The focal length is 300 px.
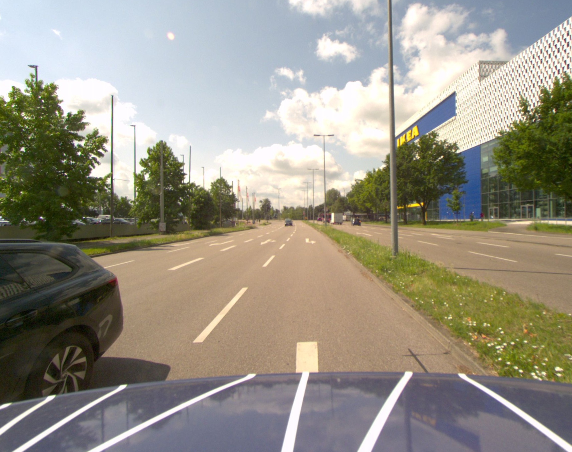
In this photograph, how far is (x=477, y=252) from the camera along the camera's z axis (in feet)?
44.9

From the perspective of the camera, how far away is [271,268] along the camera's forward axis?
33.7 ft

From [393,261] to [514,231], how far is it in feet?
88.8

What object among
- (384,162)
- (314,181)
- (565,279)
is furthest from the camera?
(314,181)

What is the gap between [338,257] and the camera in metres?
12.4

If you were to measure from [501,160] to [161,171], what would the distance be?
3769 centimetres

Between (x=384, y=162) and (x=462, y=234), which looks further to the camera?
(x=384, y=162)

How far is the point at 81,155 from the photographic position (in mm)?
21109

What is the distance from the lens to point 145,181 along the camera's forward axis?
3352 cm

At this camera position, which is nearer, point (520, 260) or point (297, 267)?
point (297, 267)

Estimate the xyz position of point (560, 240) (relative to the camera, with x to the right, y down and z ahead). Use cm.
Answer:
(1822, 95, 1900)

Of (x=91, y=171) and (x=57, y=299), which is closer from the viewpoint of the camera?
(x=57, y=299)

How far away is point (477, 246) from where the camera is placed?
53.8 ft

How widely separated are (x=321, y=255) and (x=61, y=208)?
1687 centimetres

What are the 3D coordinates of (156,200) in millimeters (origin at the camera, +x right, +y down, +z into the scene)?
(-14341, -2810, 35020)

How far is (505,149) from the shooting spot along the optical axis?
27.6m

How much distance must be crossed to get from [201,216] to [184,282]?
1632 inches

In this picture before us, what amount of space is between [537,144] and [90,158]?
1340 inches

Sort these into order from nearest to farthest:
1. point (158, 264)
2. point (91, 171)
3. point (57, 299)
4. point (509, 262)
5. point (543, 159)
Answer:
point (57, 299) < point (509, 262) < point (158, 264) < point (91, 171) < point (543, 159)

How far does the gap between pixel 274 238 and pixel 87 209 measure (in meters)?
13.7

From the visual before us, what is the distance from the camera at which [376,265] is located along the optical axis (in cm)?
842

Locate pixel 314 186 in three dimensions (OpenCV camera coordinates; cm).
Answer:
(642, -852, 6579)

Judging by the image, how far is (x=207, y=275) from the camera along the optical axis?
9473 mm
